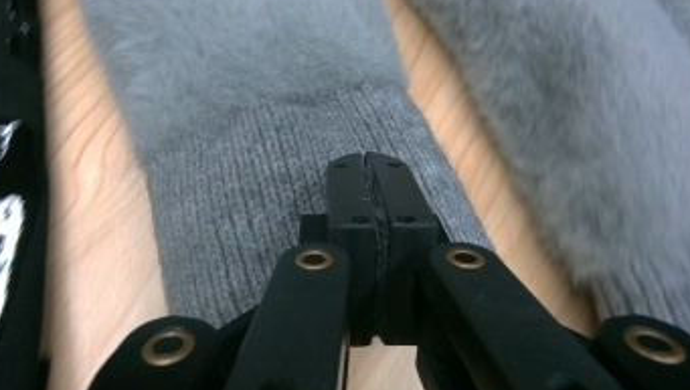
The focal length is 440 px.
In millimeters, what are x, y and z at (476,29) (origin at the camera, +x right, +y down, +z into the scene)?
(42, -53, 142)

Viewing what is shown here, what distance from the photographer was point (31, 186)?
121 mm

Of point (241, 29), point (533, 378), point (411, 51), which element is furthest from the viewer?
point (411, 51)

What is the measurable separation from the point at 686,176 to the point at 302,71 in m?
0.108

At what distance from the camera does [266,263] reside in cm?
10.2

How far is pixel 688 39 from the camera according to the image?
0.134 meters

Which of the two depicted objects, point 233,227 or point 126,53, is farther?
point 126,53

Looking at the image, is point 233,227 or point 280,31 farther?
point 280,31

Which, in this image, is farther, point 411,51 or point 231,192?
point 411,51

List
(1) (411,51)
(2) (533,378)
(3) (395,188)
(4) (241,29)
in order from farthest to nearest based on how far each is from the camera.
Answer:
(1) (411,51) → (4) (241,29) → (3) (395,188) → (2) (533,378)

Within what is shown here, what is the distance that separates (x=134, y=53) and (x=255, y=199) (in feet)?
0.216

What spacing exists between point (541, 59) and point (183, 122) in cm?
10.4

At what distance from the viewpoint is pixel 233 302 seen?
0.098 m

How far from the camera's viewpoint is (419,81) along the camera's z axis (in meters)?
0.158

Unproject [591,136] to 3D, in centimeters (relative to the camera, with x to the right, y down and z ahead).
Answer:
(6.5, -1.5, 11.7)

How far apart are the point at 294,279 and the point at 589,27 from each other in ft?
0.344

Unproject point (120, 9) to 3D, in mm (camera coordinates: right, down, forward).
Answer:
(-72, -59, 138)

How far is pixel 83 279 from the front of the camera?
4.76 inches

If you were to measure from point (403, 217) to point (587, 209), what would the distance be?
0.210 feet

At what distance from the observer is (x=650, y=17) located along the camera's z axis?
0.116 meters

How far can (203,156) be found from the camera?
120 mm

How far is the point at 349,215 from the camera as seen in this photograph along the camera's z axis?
0.086 m

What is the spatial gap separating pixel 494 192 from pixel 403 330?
0.072 metres
